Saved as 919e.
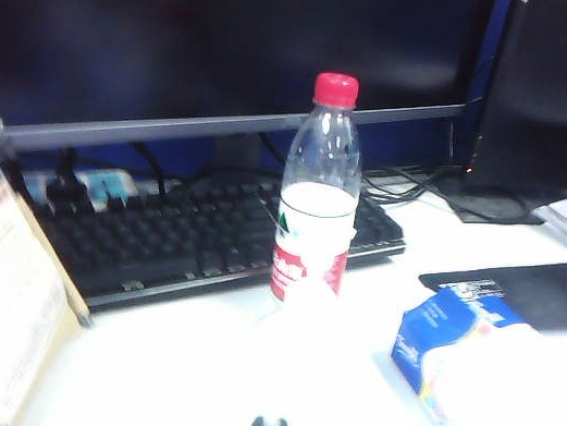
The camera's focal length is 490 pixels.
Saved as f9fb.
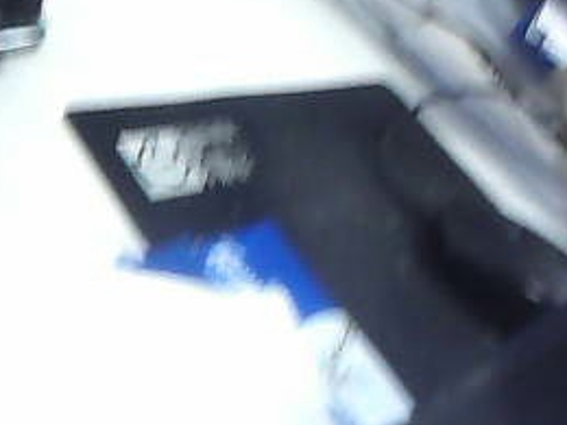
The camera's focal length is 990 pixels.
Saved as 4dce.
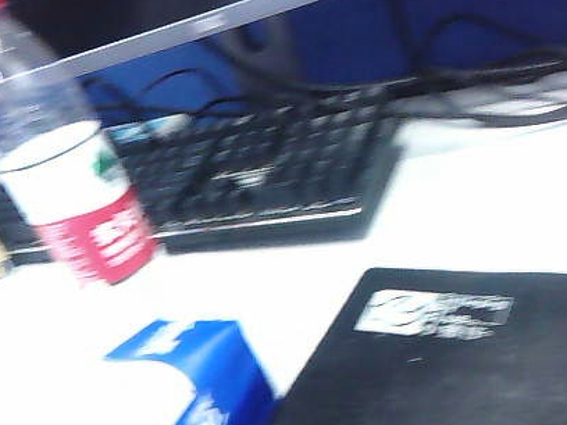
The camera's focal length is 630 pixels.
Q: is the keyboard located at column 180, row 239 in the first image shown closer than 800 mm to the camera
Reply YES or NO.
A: YES.
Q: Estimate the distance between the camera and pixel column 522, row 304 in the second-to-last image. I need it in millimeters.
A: 473 mm.
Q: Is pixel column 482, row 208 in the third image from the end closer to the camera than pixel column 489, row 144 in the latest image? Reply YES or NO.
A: NO.
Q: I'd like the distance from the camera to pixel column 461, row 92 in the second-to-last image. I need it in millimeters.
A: 598 mm.
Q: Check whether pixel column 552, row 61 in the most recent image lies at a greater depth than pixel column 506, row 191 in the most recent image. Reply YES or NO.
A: YES.
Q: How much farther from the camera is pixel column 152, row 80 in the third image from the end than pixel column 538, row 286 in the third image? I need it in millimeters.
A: 117 mm.
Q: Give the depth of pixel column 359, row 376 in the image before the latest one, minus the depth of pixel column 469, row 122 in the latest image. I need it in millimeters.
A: -185 mm.
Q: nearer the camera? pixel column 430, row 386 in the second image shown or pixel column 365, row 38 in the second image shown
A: Pixel column 430, row 386 in the second image shown.
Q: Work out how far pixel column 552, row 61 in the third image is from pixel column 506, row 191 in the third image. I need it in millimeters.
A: 172 mm.
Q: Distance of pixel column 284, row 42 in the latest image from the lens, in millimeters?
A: 532 mm.
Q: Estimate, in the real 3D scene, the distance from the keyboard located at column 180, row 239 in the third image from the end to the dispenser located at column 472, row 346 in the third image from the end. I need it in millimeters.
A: 283 mm.
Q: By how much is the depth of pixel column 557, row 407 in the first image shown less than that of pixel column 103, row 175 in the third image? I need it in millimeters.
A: 76 mm.
